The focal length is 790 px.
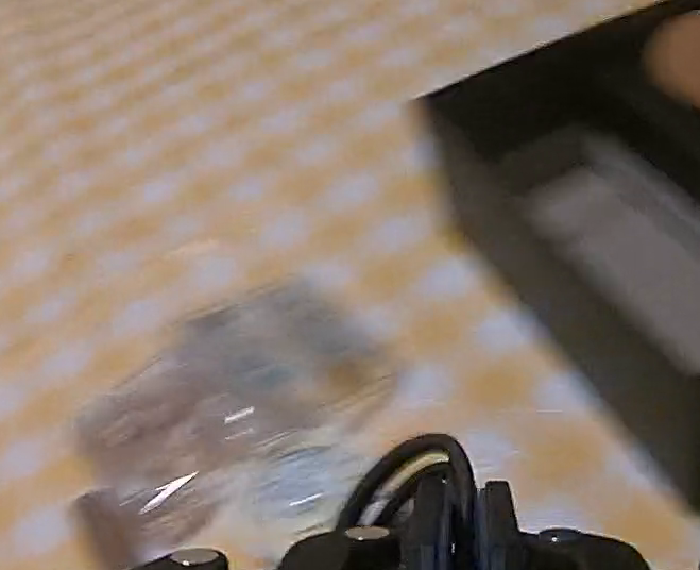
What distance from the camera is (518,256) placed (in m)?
0.27

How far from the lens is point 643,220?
1.038 feet

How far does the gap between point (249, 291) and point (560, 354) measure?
0.14 m

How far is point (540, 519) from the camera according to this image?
238mm

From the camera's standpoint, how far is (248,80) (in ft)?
1.53

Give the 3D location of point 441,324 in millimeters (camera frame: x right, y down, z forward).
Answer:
(36, 16, 310)

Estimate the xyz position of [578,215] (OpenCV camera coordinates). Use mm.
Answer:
(96, -30, 327)

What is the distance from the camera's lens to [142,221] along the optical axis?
1.312ft

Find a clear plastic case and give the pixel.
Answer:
[235,401]

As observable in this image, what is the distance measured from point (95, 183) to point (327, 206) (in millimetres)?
147

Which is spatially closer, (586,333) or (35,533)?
(586,333)

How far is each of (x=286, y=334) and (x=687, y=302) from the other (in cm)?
16.0

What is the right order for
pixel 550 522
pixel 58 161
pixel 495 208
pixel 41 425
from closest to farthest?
pixel 550 522 → pixel 495 208 → pixel 41 425 → pixel 58 161

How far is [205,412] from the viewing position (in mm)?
292

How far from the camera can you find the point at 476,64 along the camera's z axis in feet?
1.40

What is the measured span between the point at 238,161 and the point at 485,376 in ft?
0.64

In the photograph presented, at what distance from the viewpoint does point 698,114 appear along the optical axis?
0.923 ft

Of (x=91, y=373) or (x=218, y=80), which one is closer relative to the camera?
(x=91, y=373)
